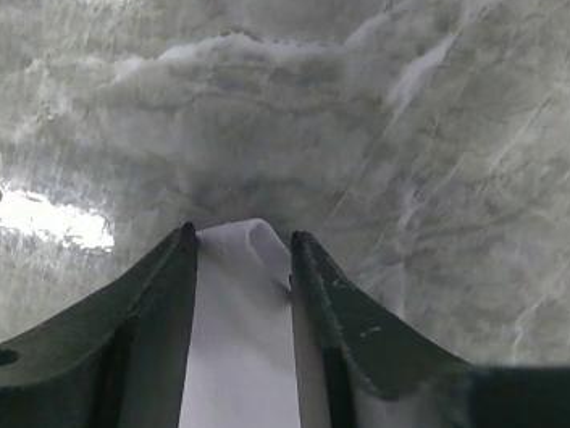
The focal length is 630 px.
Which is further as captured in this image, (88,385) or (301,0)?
(301,0)

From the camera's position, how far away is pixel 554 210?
0.162 m

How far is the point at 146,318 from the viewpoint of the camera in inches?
3.62

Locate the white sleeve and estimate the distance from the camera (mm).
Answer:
(238, 391), 168 mm

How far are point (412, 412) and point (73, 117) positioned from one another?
0.394 feet

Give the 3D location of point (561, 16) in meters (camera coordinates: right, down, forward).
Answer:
(0.064, -0.046, 0.144)

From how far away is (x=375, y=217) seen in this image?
15.7 cm

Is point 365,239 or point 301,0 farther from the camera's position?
point 365,239

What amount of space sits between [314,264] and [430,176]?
49 mm

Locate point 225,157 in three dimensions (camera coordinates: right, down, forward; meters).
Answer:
(-0.014, -0.013, 0.147)

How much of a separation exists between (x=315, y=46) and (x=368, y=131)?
0.94 inches

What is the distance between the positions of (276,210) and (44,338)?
78mm

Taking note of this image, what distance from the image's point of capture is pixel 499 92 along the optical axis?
14.9 centimetres

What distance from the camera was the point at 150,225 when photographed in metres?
0.151

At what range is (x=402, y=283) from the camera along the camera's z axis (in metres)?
0.164

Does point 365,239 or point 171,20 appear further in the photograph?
point 365,239

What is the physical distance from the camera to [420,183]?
0.155m

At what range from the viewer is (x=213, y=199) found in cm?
15.1
